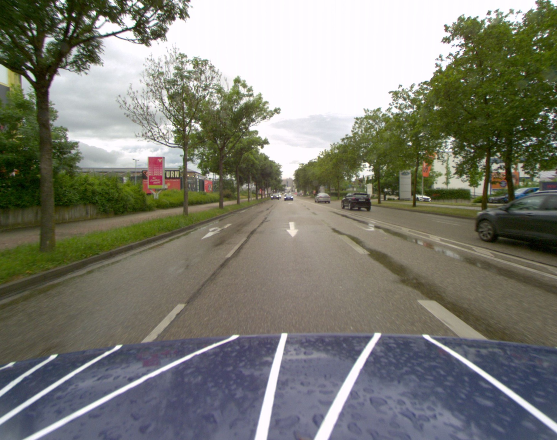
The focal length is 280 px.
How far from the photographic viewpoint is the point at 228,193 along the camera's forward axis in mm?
54430

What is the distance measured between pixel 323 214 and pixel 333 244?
11.3 m

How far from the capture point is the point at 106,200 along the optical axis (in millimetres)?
16986

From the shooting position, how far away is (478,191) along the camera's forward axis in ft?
181

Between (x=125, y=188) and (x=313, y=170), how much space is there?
56.0 meters

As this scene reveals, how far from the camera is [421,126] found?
746 inches

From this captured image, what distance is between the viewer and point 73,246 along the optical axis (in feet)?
24.5

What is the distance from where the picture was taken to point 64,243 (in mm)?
7887

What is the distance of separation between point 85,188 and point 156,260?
11.4 meters

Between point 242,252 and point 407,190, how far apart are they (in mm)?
39369

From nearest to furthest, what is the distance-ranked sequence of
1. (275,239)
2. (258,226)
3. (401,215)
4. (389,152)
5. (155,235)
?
(275,239), (155,235), (258,226), (401,215), (389,152)

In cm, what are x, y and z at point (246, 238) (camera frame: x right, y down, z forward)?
(-117, 66, 1042)

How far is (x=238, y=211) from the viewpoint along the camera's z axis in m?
26.0

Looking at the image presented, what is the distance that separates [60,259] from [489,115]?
21995 millimetres

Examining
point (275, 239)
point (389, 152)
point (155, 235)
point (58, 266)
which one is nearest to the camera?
point (58, 266)

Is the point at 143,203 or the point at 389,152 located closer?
the point at 143,203

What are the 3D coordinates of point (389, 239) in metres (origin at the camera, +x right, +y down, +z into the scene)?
(3.75, 0.65, 9.28)

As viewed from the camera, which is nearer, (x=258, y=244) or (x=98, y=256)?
(x=98, y=256)

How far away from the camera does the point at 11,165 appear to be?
1081 centimetres

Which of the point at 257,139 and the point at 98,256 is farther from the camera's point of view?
the point at 257,139

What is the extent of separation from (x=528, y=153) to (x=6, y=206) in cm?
3217

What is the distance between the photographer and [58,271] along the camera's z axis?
6183mm

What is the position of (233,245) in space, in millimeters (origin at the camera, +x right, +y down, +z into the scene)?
(-1482, 806, 9388)
